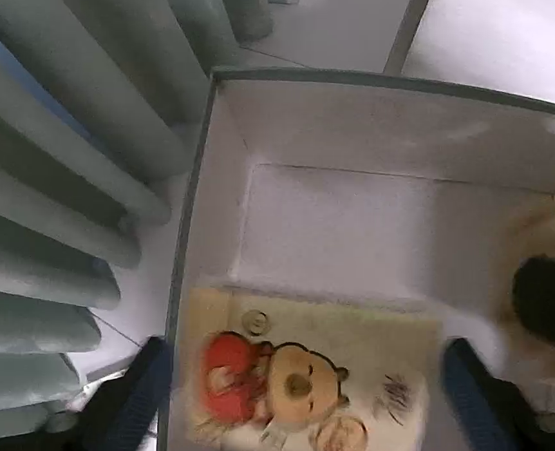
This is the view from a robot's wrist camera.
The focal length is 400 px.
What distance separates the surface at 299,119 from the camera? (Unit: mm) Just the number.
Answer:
172
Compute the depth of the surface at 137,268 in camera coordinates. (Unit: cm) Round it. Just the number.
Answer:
81
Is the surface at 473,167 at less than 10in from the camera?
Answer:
yes
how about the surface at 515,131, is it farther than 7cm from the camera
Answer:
yes
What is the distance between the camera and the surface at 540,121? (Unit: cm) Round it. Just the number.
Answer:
13
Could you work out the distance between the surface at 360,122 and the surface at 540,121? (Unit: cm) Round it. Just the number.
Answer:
8
